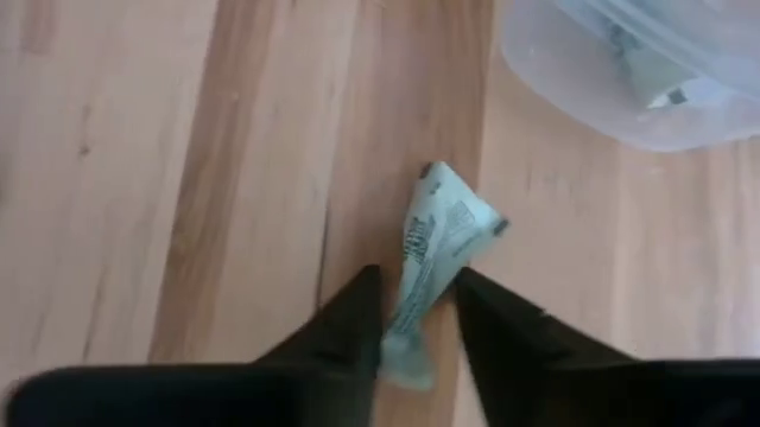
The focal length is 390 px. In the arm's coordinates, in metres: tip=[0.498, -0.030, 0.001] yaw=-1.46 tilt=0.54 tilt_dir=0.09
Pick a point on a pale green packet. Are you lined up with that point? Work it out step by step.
Pale green packet: at (453, 225)
Going straight down, the gripper lands at: (423, 279)
Error right in the image ≈ 0.008 m
Error up in the image ≈ 0.014 m
Image right, in the arm's axes = (cos(yaw), sin(yaw)) = (cos(-1.46), sin(-1.46)) = (0.111, -0.994)
Image up, in the arm's axes = (-sin(yaw), cos(yaw)) = (0.994, 0.111)
Move = error right × image right + error up × image up = 0.008 × (0.111, -0.994) + 0.014 × (0.994, 0.111) = (0.015, -0.006) m
Target = tip + move = (0.498, -0.030) + (0.015, -0.006) = (0.513, -0.036) m
Length of the move = √(0.015² + (-0.006)²) = 0.016 m
Lined up (within 0.02 m)? 0.016 < 0.02, so yes
